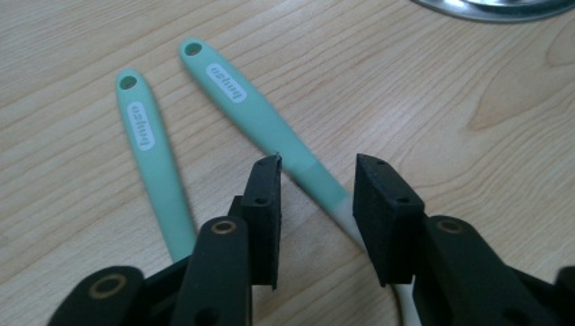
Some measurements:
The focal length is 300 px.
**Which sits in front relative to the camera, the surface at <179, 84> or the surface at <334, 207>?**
surface at <334, 207>

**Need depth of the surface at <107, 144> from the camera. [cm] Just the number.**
12.8

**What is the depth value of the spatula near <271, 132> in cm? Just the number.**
12.2

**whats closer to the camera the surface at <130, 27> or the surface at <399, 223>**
surface at <399, 223>

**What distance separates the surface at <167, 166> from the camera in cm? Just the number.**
11.9

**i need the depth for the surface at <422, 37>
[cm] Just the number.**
14.7

